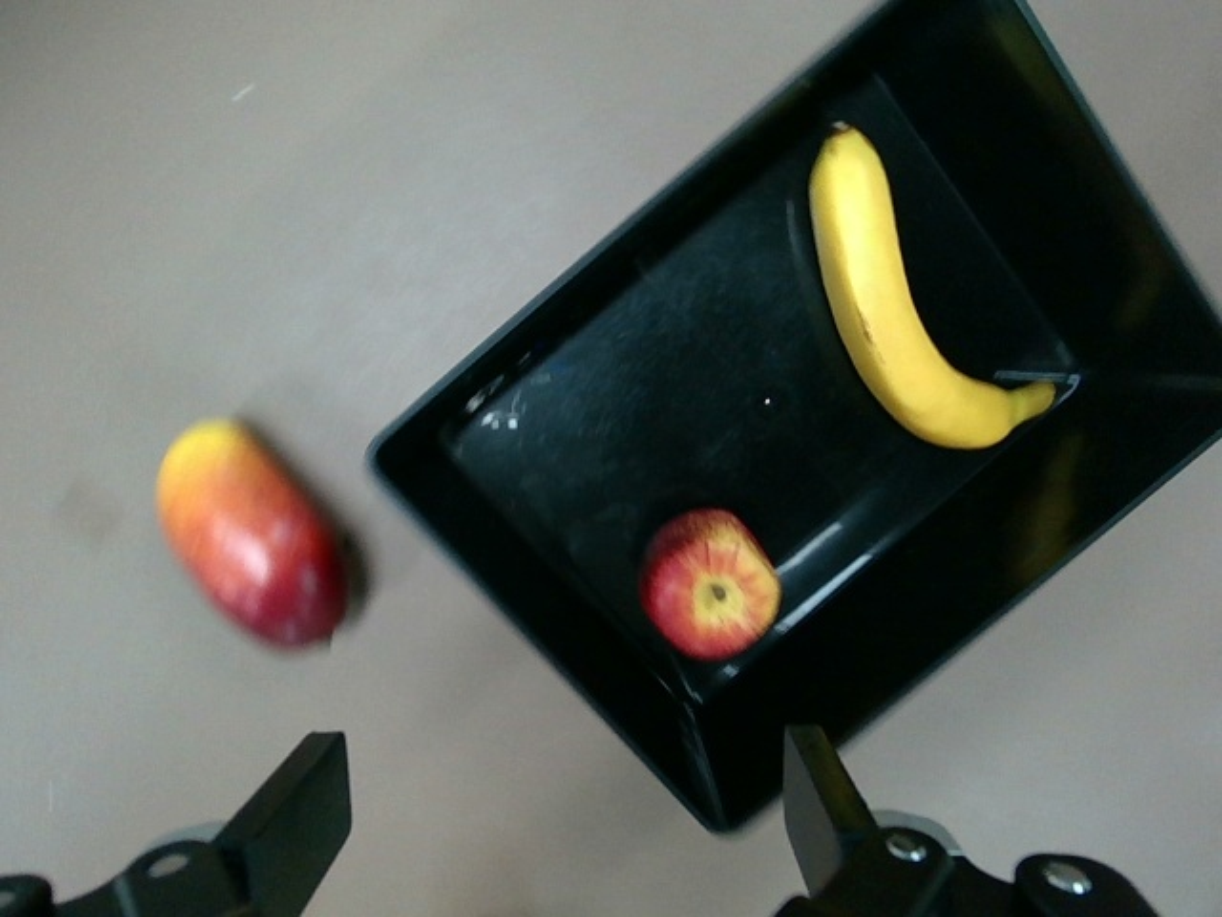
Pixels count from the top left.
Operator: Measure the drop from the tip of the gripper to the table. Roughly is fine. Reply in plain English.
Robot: The tool tip's height over the table is 25 centimeters.
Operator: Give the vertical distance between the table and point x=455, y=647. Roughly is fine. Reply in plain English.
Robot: Measured up from the table, point x=455, y=647 is at 0 centimeters.
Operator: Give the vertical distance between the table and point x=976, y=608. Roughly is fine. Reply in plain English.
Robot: Relative to the table, the height of point x=976, y=608 is 9 centimeters.
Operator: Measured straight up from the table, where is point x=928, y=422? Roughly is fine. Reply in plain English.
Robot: Relative to the table, the height of point x=928, y=422 is 3 centimeters.
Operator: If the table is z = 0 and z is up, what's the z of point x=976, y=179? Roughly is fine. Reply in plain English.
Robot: Relative to the table, the height of point x=976, y=179 is 2 centimeters.
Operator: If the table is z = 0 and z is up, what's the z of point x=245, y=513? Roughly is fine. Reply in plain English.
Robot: Relative to the table, the height of point x=245, y=513 is 5 centimeters.
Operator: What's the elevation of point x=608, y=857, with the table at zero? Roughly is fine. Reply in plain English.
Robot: Relative to the table, the height of point x=608, y=857 is 0 centimeters.
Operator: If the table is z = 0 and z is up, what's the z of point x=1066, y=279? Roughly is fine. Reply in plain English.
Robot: Point x=1066, y=279 is 3 centimeters above the table.
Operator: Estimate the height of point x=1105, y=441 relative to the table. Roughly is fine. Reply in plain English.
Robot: Point x=1105, y=441 is 6 centimeters above the table.
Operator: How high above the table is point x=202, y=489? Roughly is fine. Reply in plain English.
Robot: Point x=202, y=489 is 5 centimeters above the table.
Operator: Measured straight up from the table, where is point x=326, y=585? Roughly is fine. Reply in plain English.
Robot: Measured up from the table, point x=326, y=585 is at 4 centimeters.
